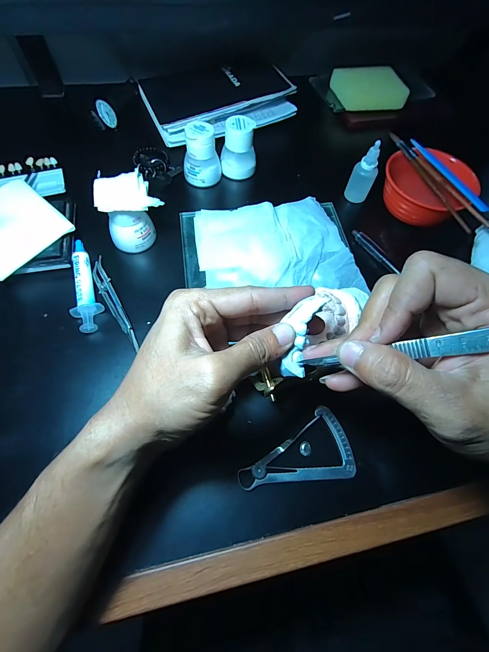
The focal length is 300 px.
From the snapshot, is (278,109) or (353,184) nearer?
(353,184)

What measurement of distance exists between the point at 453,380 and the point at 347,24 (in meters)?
0.577

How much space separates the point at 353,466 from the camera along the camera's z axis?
261mm

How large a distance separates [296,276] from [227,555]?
261 millimetres

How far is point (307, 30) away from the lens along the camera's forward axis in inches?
18.15

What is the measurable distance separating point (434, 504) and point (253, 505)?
0.490 feet

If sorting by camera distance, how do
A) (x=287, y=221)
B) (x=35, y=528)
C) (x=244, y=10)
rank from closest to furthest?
(x=35, y=528)
(x=287, y=221)
(x=244, y=10)

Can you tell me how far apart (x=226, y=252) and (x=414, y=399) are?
0.248 meters

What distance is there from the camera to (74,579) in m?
0.169

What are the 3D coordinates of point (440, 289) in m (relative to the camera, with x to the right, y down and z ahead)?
(0.094, -0.018, 0.144)

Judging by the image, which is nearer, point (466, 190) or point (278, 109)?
point (466, 190)

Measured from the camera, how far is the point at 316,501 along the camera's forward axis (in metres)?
0.251

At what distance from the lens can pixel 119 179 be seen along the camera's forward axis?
0.307m

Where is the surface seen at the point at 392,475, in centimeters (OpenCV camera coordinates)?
(12.8, 12.9, 25.8)

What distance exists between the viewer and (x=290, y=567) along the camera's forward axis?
0.224 m

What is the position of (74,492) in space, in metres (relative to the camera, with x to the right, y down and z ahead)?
(-0.093, 0.091, 0.163)

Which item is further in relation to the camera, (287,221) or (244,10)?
(244,10)

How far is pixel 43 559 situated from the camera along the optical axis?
0.519 feet

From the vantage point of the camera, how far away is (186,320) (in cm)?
17.8

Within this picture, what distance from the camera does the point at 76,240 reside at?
1.122ft

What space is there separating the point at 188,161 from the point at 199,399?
346 mm

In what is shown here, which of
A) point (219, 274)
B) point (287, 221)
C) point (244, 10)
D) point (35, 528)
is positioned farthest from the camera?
point (244, 10)
